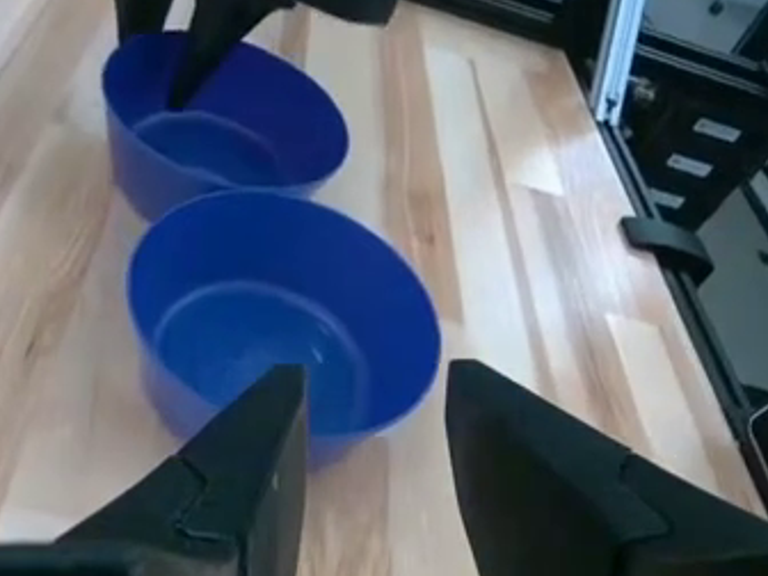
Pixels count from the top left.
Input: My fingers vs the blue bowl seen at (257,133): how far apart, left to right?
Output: The side-to-side move that centers the gripper on the blue bowl seen at (257,133) is 4.4 centimeters left.
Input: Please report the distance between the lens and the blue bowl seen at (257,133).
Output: Measured from the camera, the blue bowl seen at (257,133) is 41.1 centimeters away.
